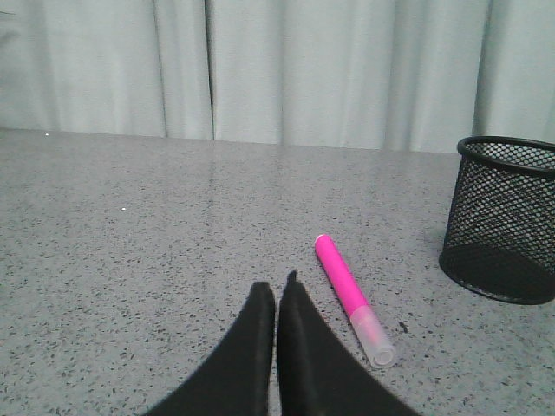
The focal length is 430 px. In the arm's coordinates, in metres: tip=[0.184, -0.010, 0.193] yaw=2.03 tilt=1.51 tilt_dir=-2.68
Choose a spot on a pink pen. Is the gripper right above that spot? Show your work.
Pink pen: at (378, 348)
Going straight down, the gripper lands: below the image
Error right in the image ≈ 0.061 m
Error up in the image ≈ 0.083 m
Image right, in the arm's axes = (cos(yaw), sin(yaw)) = (cos(2.03), sin(2.03)) = (-0.443, 0.896)
Image up, in the arm's axes = (-sin(yaw), cos(yaw)) = (-0.896, -0.443)
Move = error right * image right + error up * image up = 0.061 * (-0.443, 0.896) + 0.083 * (-0.896, -0.443) = (-0.101, 0.018) m
Target = tip + move = (0.184, -0.010) + (-0.101, 0.018) = (0.083, 0.008) m
Distance to move = sqrt((-0.101)^2 + 0.018^2) = 0.103 m
Lined up (within 0.02 m)? 0.103 >= 0.02, so no
